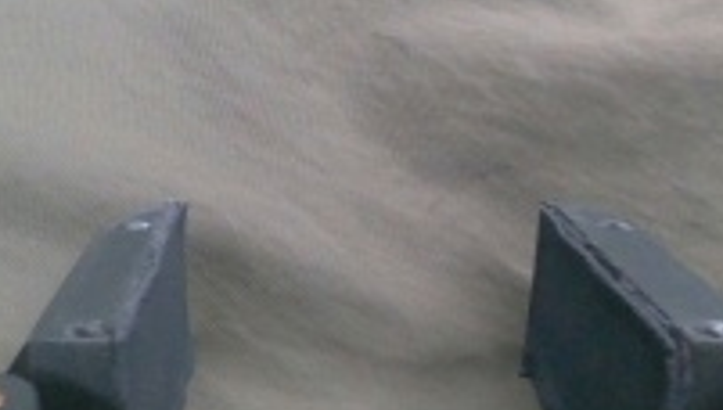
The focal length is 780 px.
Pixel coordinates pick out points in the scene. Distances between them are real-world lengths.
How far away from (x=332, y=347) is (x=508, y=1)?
67mm

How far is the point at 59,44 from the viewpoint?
11.9 cm

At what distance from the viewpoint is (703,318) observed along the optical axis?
0.072m

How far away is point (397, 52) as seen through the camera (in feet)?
0.401

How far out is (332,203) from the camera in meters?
0.108

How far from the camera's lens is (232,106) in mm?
115

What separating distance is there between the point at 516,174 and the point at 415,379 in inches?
1.35

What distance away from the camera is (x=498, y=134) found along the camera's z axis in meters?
0.117

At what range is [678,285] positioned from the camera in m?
0.078

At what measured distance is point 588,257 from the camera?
0.280 ft

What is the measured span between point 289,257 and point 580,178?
4.5 centimetres

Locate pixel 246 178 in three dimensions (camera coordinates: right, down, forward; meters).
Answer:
(-0.016, -0.004, 0.108)

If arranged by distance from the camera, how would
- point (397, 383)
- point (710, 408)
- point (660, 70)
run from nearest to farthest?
point (710, 408) → point (397, 383) → point (660, 70)

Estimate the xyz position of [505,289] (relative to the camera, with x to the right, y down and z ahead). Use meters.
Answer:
(0.019, 0.011, 0.104)

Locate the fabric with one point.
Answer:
(80, 5)

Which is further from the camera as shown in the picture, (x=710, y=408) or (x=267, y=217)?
(x=267, y=217)

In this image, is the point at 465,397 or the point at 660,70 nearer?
the point at 465,397
